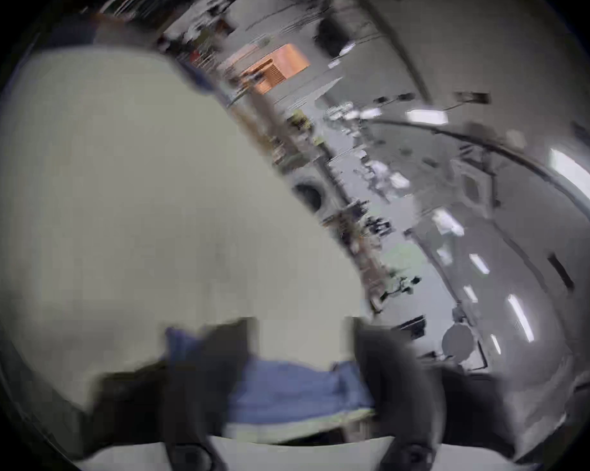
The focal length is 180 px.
- Is the spot at pixel <425, 111> less than 40 inches out from the lens? Yes or no?
- No
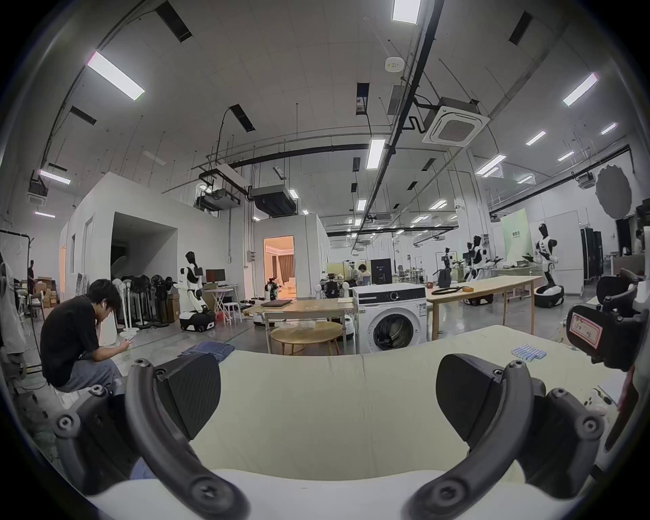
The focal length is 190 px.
- Is the spot at pixel <323, 312> less than 30 inches out from the lens? Yes or no?
- No
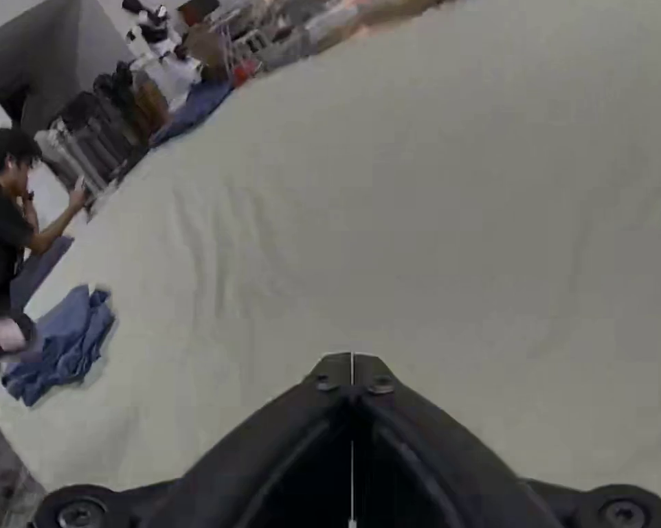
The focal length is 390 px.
- Is the spot at pixel <655, 134> less than 5 inches out from the lens? Yes or no?
- No
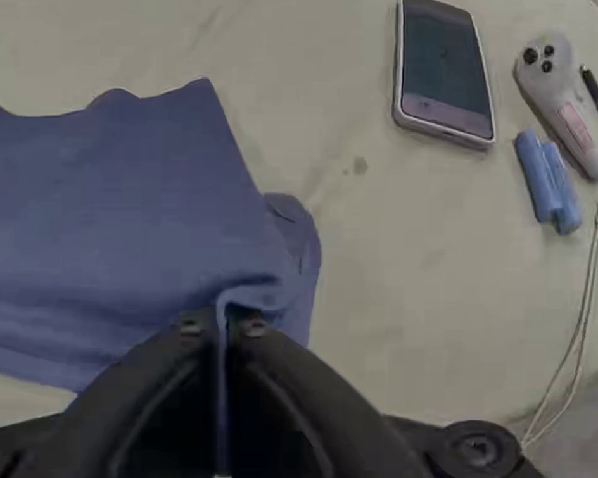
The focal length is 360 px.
- Is the spot at pixel <327, 36> less than 20 inches out from the lens? Yes or no?
- Yes
